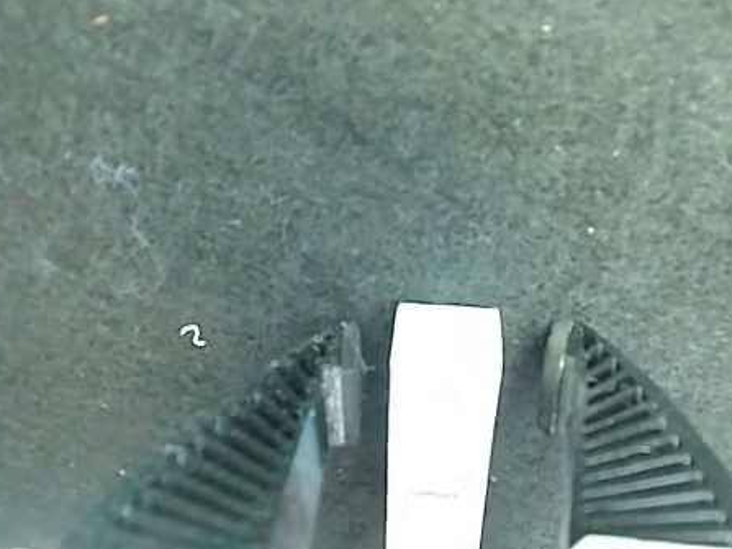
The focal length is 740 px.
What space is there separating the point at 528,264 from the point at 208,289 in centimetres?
5.7

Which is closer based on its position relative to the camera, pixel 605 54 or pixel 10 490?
pixel 605 54

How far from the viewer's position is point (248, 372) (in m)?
0.142

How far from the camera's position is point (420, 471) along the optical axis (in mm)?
127

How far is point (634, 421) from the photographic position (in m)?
0.099

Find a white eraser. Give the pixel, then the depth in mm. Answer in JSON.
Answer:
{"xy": [442, 480], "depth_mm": 127}

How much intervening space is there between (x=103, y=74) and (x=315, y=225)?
0.131ft

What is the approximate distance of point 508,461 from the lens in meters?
0.147

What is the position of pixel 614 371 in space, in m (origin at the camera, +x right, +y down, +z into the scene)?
(0.037, 0.014, 0.109)

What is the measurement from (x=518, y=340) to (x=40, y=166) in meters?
0.086

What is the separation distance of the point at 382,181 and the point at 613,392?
0.048 metres

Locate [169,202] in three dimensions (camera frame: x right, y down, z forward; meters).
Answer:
(-0.033, -0.012, 0.126)

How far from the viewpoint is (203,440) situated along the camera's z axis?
0.330 feet

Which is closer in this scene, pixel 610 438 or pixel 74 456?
pixel 610 438

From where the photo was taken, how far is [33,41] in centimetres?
11.5

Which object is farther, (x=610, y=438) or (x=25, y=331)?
(x=25, y=331)

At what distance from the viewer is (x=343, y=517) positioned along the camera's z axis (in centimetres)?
15.8

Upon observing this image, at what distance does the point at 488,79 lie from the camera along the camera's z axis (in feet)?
0.356
